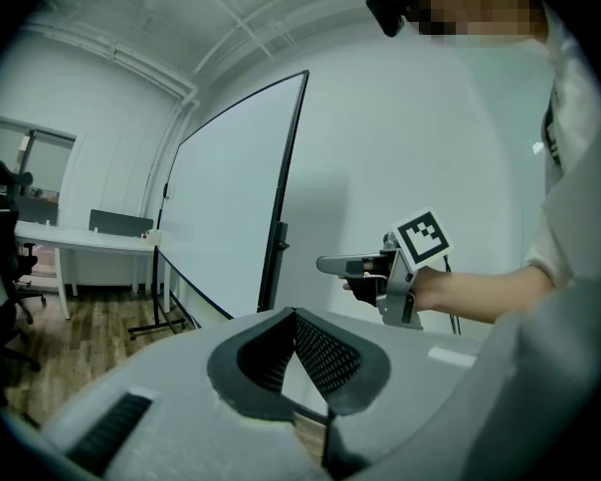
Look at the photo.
1. I'd like the distance from the camera to the surface at column 396, row 158. Use inches.
22.5 inches
2. So is the surface at column 400, row 285 further from the camera than 4.3 inches, would you say? (Y/N)
Y
3. Compute the depth difference, the surface at column 197, row 152 minus the surface at column 404, row 146. Use inches.
4.3 inches
